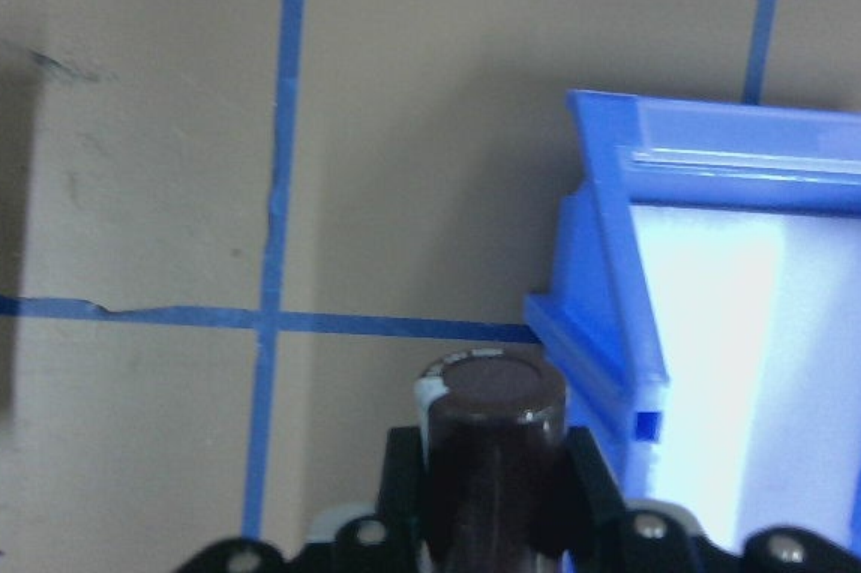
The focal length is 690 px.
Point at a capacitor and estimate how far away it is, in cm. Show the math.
Pixel: (491, 404)
Edges: (425, 460), (558, 460)
Apparent size = 558 − 425 = 133 px
Real size ≈ 2.6 cm
Distance from the camera = focal length × real size ÷ apparent size = 690 × 2.6 ÷ 133 = 13.5 cm
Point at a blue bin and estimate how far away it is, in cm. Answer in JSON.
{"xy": [821, 168], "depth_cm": 30.6}
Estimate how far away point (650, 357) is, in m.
0.228
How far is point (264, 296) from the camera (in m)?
0.338
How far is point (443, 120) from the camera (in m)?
0.336
